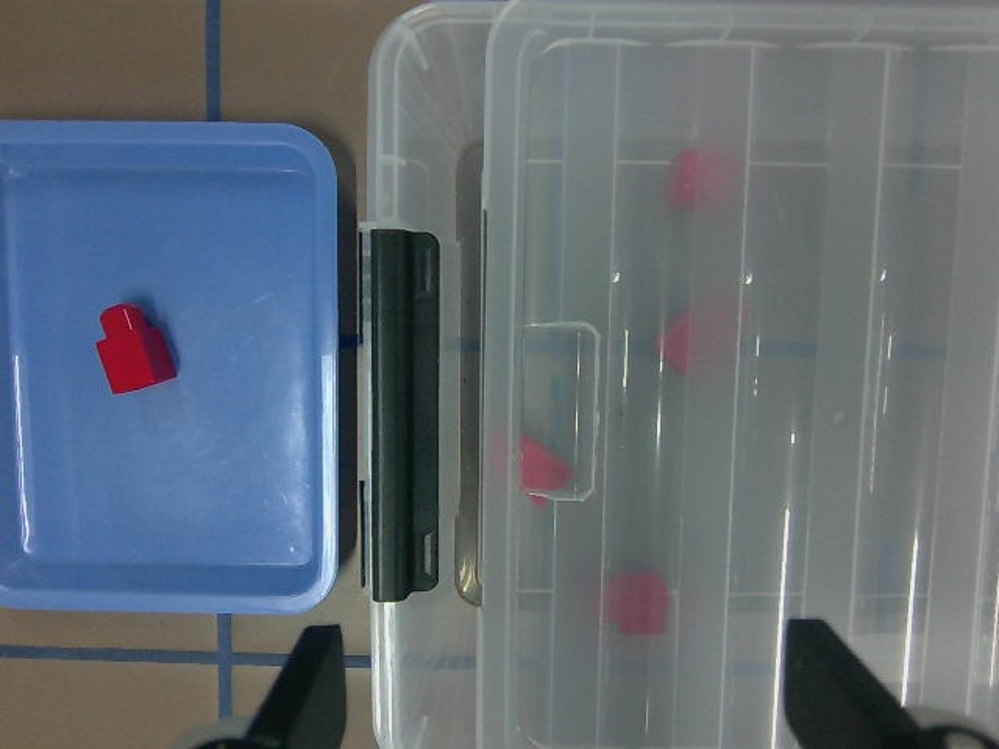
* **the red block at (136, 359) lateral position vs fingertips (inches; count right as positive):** -10
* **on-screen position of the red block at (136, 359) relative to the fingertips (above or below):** above
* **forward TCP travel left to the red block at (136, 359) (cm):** 33
